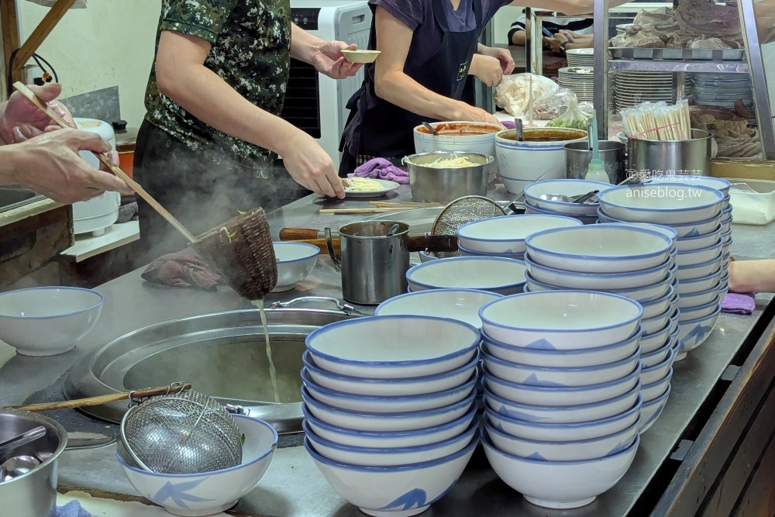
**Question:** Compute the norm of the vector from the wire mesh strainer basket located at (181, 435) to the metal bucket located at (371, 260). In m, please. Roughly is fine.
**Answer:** 0.6 metres

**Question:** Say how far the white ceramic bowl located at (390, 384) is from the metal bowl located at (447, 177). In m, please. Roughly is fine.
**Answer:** 1.1 metres

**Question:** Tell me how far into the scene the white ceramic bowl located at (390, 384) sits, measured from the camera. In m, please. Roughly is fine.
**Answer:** 1.4 metres

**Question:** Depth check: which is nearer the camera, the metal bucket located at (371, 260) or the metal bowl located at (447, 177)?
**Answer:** the metal bucket

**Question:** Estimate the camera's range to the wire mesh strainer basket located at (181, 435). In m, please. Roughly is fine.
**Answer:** 1.5 metres

